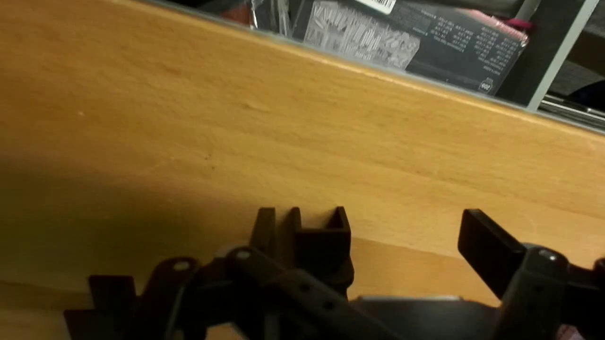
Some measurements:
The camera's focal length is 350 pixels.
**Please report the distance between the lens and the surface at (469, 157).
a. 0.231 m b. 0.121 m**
a

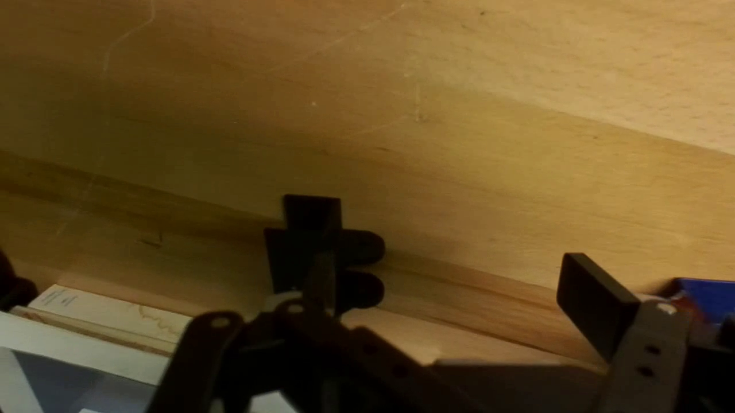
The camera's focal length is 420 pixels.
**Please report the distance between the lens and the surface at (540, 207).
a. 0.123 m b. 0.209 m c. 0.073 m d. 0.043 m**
b

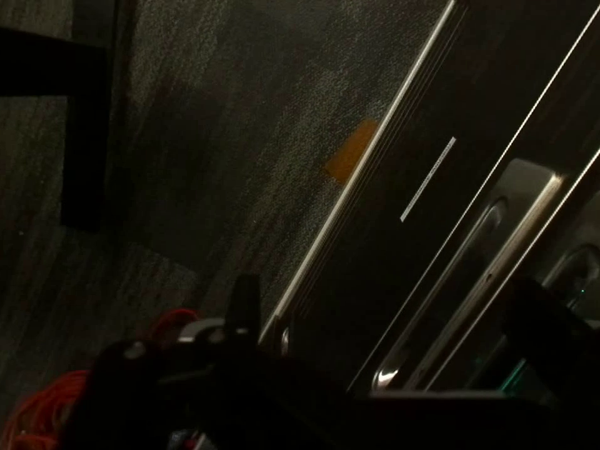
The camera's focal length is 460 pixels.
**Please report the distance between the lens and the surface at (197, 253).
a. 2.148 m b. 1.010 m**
b

